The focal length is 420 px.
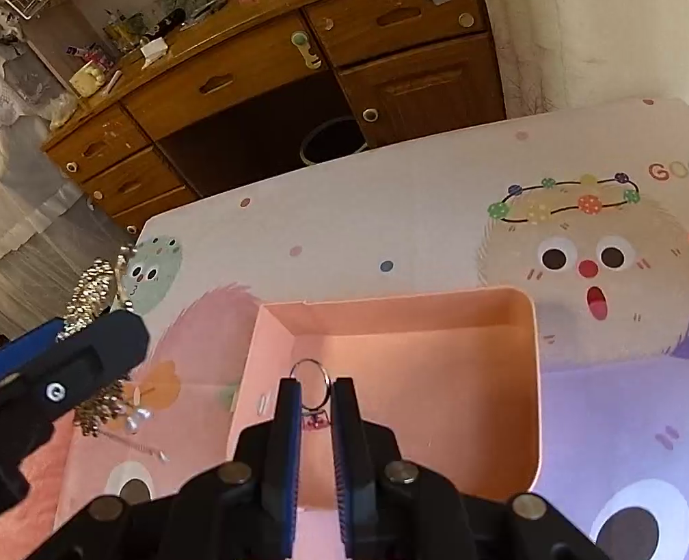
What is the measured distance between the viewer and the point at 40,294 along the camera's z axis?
1.334 m

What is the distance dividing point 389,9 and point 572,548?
33.37 inches

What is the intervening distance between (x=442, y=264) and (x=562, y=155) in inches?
6.04

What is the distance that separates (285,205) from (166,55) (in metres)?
0.683

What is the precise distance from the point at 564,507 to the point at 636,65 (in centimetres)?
39.4

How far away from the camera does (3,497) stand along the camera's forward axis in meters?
0.057

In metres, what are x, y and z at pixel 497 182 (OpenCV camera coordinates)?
(0.131, -0.082, 0.332)

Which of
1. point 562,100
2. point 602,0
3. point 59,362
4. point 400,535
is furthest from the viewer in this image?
point 562,100

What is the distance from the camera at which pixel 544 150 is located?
13.07 inches

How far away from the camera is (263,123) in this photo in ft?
3.263

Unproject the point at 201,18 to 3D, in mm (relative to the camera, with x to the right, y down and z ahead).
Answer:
(-365, -696, 903)

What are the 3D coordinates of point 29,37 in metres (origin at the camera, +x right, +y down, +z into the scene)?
(-0.954, -0.757, 0.847)

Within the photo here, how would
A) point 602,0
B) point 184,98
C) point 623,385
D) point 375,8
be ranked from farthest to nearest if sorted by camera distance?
1. point 184,98
2. point 375,8
3. point 602,0
4. point 623,385

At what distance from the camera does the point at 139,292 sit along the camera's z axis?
17.22 inches

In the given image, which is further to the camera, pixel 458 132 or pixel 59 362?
pixel 458 132

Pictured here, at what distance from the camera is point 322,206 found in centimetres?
39.5

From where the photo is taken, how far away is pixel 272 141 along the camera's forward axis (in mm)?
1044

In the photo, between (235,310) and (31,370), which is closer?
(31,370)

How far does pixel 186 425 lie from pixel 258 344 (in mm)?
112

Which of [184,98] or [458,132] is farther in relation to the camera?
[184,98]

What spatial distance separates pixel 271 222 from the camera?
413 mm

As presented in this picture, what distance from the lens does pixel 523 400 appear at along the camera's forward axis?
227mm

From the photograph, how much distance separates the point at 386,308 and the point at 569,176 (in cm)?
19.8
